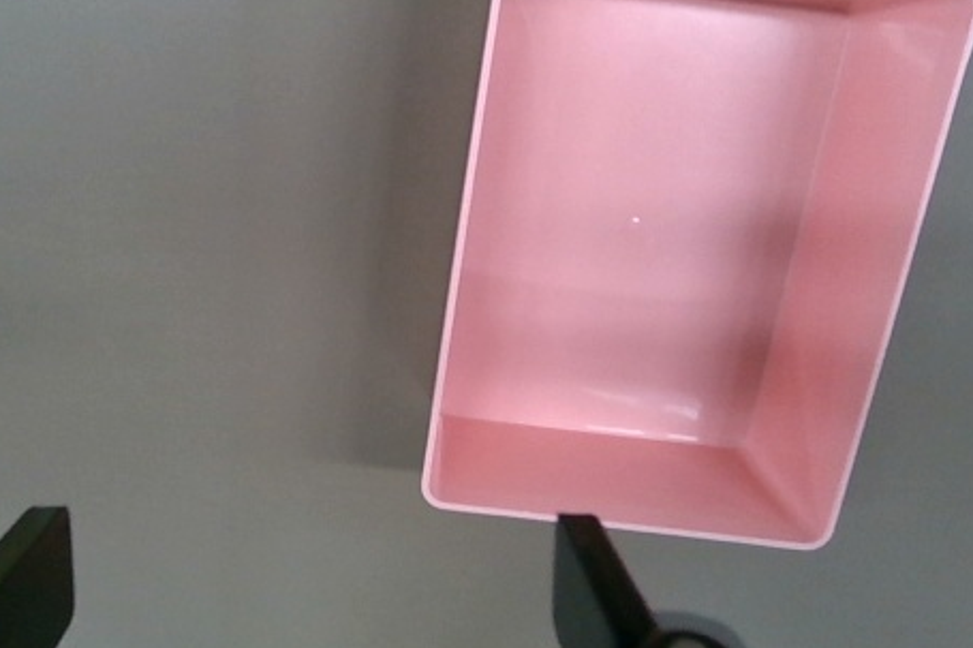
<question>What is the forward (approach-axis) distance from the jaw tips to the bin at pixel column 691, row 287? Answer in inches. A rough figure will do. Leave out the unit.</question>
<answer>15</answer>
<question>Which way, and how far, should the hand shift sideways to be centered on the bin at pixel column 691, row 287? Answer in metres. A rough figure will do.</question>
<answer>right 0.23</answer>
